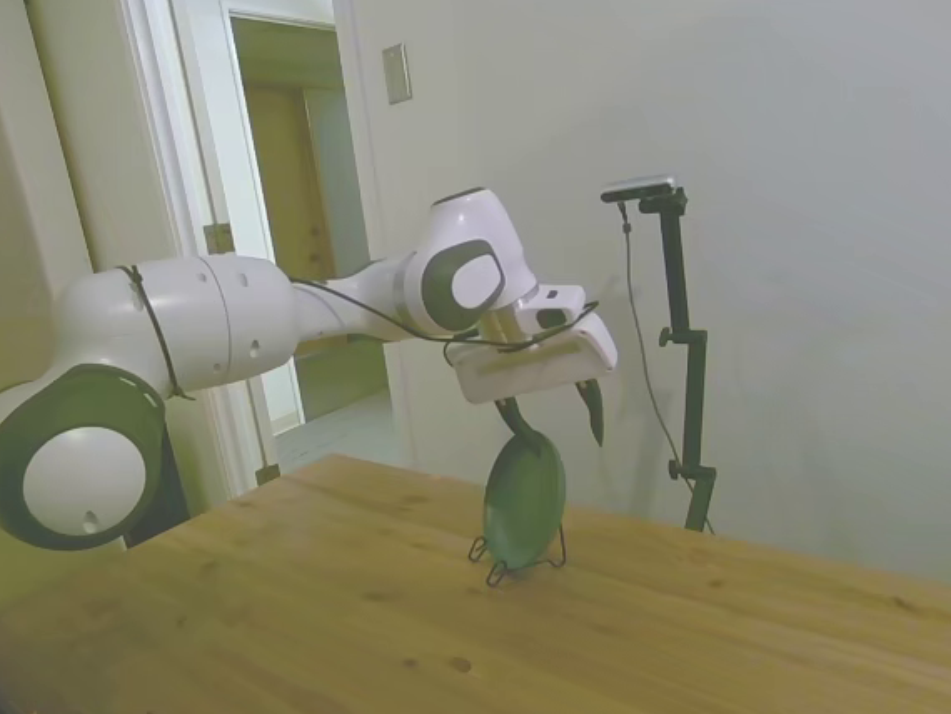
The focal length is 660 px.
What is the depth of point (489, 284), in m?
0.680
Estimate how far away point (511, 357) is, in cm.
79.3
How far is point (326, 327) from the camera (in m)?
0.700
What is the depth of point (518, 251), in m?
0.727
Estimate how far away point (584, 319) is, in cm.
73.4
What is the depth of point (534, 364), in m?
0.783
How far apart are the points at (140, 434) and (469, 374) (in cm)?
46.5
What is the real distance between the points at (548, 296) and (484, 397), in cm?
16.0
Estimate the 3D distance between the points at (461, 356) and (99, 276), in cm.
44.1
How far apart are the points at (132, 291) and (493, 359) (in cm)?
44.3
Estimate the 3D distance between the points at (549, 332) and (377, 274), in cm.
20.4
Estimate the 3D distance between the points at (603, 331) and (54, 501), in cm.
56.4
